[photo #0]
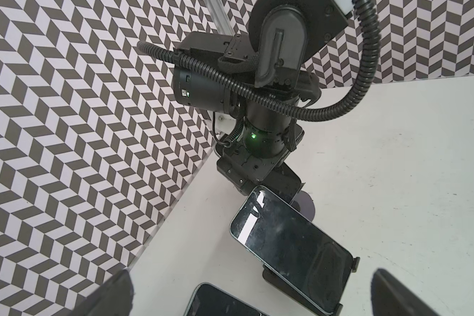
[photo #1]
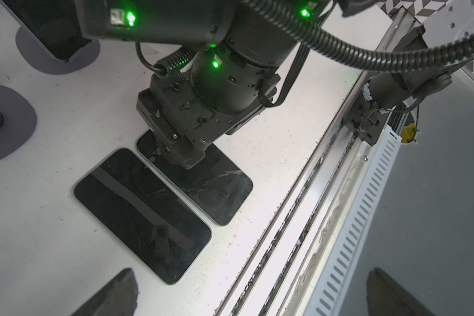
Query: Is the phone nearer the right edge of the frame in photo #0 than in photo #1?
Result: yes
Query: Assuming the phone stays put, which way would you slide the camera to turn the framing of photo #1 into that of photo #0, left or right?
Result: left
